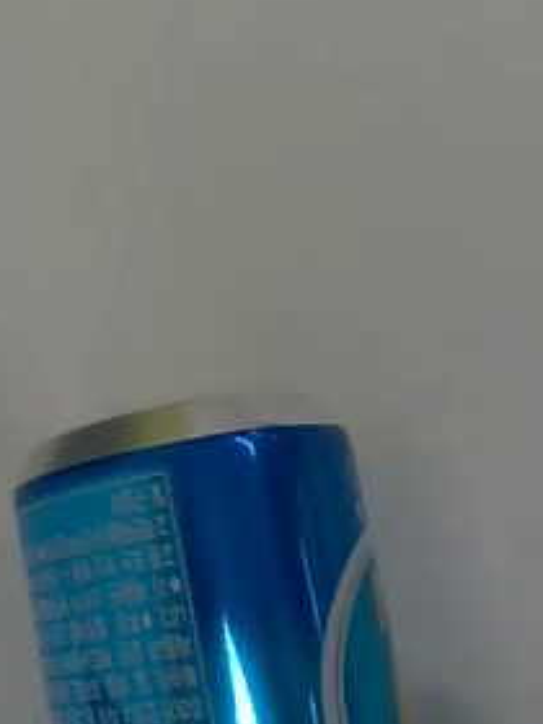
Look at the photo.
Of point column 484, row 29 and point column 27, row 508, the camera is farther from point column 484, row 29.
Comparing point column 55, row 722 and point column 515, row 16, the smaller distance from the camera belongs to point column 55, row 722.
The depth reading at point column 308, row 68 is 8 inches.
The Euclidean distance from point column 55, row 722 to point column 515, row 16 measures 6 inches.
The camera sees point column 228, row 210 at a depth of 8 inches.
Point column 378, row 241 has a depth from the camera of 7 inches.
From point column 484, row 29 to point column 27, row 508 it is 5 inches.
